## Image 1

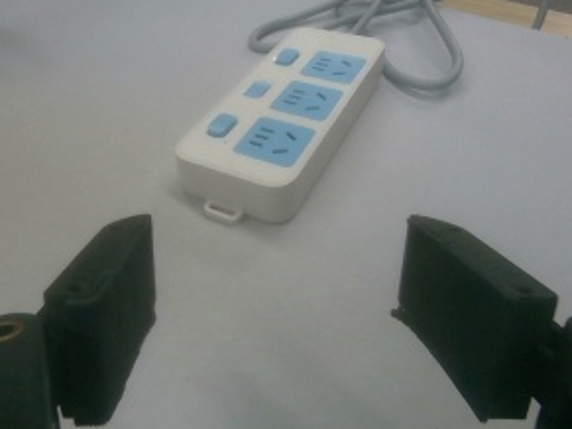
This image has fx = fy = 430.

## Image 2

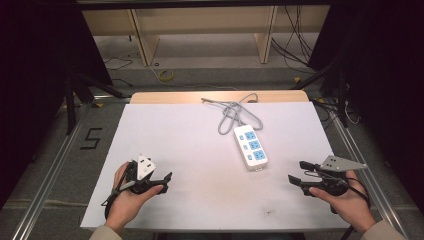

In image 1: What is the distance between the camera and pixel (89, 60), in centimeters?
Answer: The distance between the lens and pixel (89, 60) is 35.0 centimeters.
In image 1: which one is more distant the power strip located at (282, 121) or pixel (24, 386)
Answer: As for the power strip located at (282, 121) and pixel (24, 386), the farther away is the power strip located at (282, 121).
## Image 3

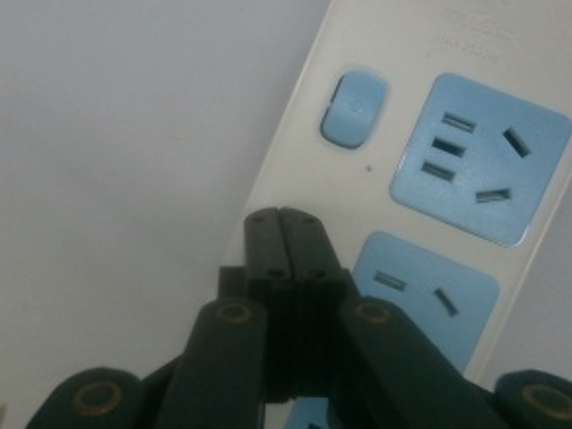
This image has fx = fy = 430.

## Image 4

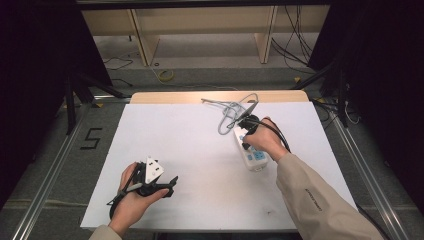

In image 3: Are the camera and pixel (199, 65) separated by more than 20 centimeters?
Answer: No.
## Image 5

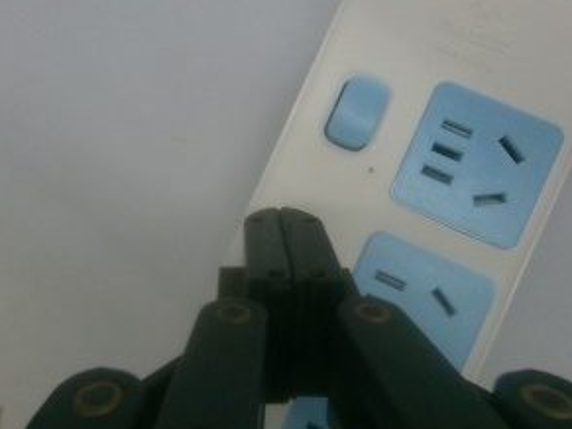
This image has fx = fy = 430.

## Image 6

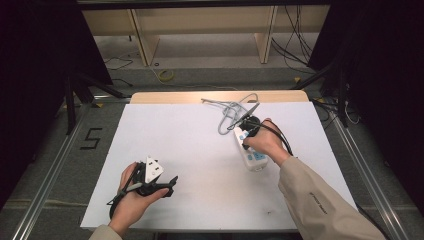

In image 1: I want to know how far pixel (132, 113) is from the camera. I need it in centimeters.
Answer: From the lens, pixel (132, 113) is about 29.8 centimeters away.
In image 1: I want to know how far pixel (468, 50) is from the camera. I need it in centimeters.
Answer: Pixel (468, 50) is at a depth of 35.5 centimeters.
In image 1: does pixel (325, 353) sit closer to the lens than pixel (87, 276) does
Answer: No.
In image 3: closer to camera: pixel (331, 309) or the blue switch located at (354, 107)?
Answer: Comparing pixel (331, 309) and the blue switch located at (354, 107), the smaller distance from the camera belongs to pixel (331, 309).
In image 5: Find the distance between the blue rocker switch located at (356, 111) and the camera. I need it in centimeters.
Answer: The blue rocker switch located at (356, 111) is at a depth of 11.3 centimeters.
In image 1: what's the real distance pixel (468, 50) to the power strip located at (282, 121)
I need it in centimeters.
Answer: The straight-line distance between pixel (468, 50) and the power strip located at (282, 121) is 20.2 centimeters.
